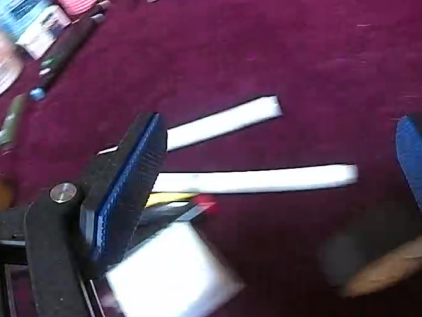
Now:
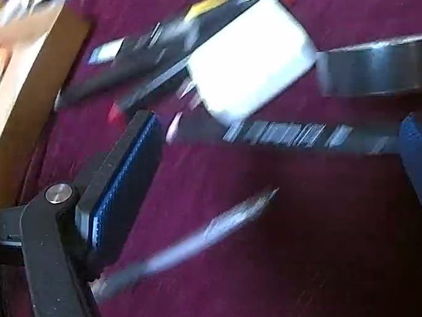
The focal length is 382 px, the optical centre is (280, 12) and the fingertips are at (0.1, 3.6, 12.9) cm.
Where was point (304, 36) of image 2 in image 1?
[229, 267]
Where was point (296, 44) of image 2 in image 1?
[221, 278]
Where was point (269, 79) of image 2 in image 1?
[196, 308]
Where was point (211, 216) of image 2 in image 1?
out of view
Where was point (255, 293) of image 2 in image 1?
out of view
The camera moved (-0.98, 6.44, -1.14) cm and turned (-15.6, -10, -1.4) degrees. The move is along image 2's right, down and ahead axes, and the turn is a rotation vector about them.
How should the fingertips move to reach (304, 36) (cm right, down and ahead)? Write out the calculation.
Same point in image 1: (229, 267)
Lens distortion: too large to triangulate
Estimated depth ~ 19.9 cm
Right of the camera = (x - centre x) * depth / focal length = (304 - 280) * 19.9 / 382 = 1.3 cm
Down from the camera = (y - centre y) * depth / focal length = (36 - 12) * 19.9 / 382 = 1.3 cm
From the fingertips = (right, down, depth) - fingertips = (1.3, 1.3, 19.9) - (0.1, 3.6, 12.9) = (1.2, -2.3, 7.0) cm
Between the fingers? no
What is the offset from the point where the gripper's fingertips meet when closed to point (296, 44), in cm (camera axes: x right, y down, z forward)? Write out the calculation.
Same point in image 1: (221, 278)
Lens distortion: too large to triangulate
Estimated depth ~ 19.3 cm
Right of the camera = (x - centre x) * depth / focal length = (296 - 280) * 19.3 / 382 = 0.8 cm
Down from the camera = (y - centre y) * depth / focal length = (44 - 12) * 19.3 / 382 = 1.6 cm
From the fingertips = (right, down, depth) - fingertips = (0.8, 1.6, 19.3) - (0.1, 3.6, 12.9) = (0.7, -2.0, 6.4) cm
Between the fingers? no
